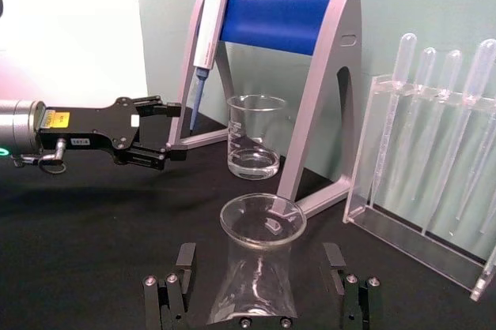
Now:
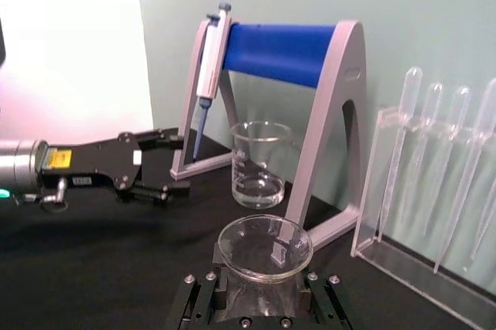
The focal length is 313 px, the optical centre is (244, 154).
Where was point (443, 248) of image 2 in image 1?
[430, 213]
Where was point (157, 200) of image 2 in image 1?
[154, 161]
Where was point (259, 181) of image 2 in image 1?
[255, 154]
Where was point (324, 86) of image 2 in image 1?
[320, 52]
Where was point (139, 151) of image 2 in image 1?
[137, 116]
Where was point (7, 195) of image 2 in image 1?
[6, 153]
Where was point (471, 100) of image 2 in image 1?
[461, 64]
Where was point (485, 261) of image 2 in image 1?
[470, 224]
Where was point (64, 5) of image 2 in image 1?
out of view
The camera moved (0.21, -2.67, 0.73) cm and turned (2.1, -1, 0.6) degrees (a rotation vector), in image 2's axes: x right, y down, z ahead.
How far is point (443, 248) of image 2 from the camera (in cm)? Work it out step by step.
Same point in image 1: (430, 213)
Lens distortion: small
With the camera's turn undone = (430, 213) rotated by (-2.1, 1, -0.6) degrees = (440, 224)
Disparity in y = 224 - 248 = -24 px
Pixels from centre = 224 - 154 = 70 px
Depth = (focal length * move down - pixels from centre * move ahead) / disparity = (313 * (-2.67) - 70 * 0.73) / (-24) = (-835.71 - 51.1) / (-24) = -886.81 / (-24) = 37.0 cm
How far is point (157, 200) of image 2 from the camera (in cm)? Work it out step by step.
Same point in image 1: (154, 161)
Lens distortion: small
With the camera's turn undone = (154, 161) rotated by (-2.1, 1, -0.6) degrees = (160, 173)
Disparity in y = 173 - 200 = -27 px
Pixels from centre = 173 - 154 = 19 px
Depth = (focal length * move down - pixels from centre * move ahead) / disparity = (313 * (-2.67) - 19 * 0.73) / (-27) = (-835.71 - 13.87) / (-27) = -849.58 / (-27) = 31.5 cm
